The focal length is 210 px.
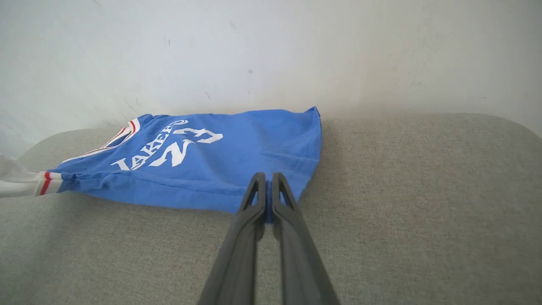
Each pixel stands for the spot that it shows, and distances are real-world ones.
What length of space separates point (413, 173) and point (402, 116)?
4.74 inches

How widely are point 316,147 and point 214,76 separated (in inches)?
12.09

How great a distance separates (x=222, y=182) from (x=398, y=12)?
0.355 m

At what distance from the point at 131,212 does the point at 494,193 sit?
1.405ft

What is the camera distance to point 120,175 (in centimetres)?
26.1

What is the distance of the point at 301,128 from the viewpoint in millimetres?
320

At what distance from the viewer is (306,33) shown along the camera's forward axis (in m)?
0.357

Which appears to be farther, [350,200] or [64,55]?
[64,55]

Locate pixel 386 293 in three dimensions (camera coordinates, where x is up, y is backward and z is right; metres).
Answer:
(-0.118, -0.168, 0.096)

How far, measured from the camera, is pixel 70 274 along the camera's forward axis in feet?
0.761

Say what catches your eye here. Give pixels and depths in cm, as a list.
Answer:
- pale wall (271, 50): 39.1 cm

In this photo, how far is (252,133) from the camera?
0.324 metres

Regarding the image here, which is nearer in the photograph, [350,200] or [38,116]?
[350,200]

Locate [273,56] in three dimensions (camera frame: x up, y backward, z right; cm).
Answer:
(18.2, -39.9, 0.7)

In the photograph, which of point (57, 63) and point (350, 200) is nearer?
point (350, 200)

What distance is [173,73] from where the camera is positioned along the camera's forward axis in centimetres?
47.6

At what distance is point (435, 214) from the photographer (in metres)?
0.204

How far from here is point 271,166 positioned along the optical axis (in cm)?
25.4
